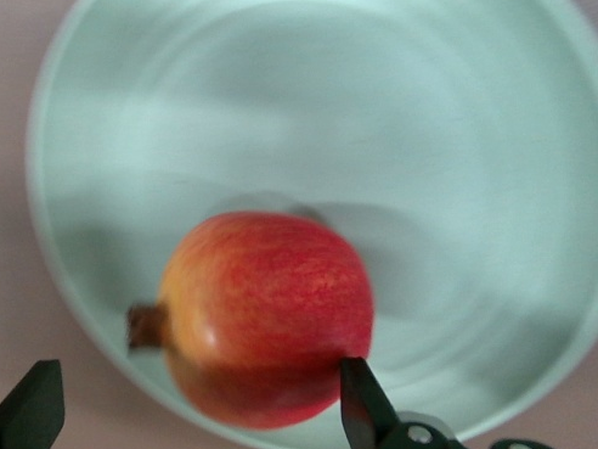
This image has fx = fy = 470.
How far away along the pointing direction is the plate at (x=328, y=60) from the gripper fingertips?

1.0 in.

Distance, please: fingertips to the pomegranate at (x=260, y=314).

1.4 in.

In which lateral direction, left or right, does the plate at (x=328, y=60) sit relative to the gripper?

Right.

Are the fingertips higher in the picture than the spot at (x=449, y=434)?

Yes.

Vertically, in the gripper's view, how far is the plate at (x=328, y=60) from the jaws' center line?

Up by 4.3 in.

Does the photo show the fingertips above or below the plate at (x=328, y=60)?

Below.

